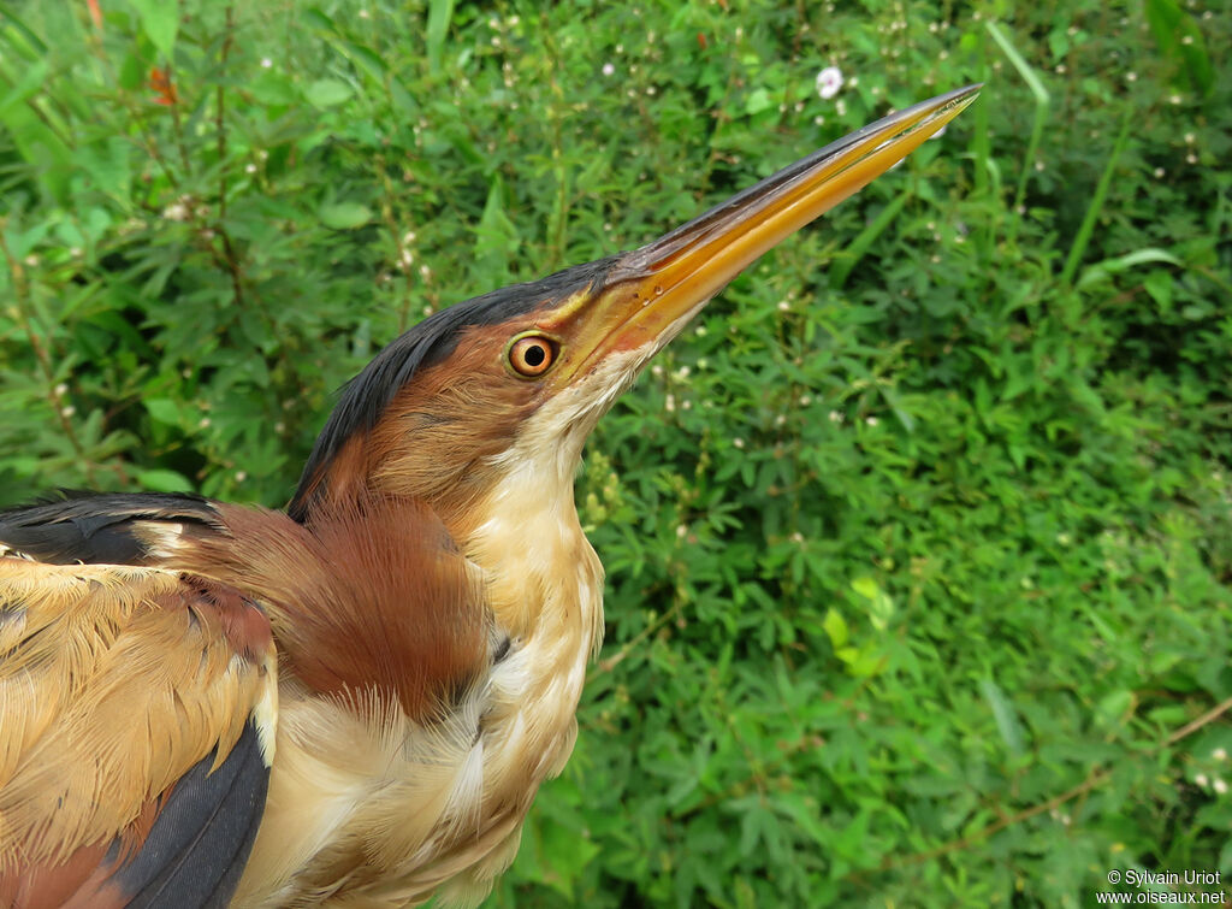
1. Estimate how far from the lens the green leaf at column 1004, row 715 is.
45.8cm
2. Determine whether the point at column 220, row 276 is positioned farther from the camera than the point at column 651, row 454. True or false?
false
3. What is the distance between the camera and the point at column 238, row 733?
24.6cm
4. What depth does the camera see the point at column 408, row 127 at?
53.6cm
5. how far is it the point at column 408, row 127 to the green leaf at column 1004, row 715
47.9cm
